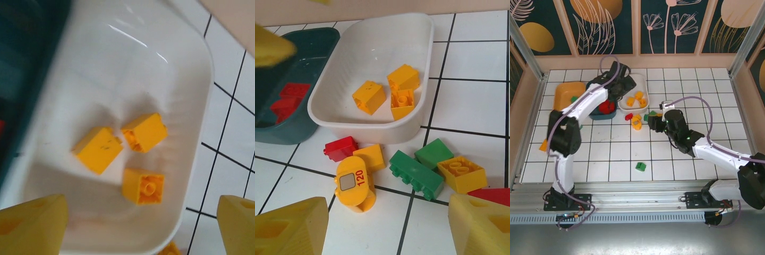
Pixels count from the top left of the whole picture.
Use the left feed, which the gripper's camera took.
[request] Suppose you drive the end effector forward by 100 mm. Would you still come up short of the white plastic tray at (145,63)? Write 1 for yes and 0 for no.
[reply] 1
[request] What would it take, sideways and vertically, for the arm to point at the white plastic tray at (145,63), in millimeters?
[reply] 6 mm right; 27 mm up.
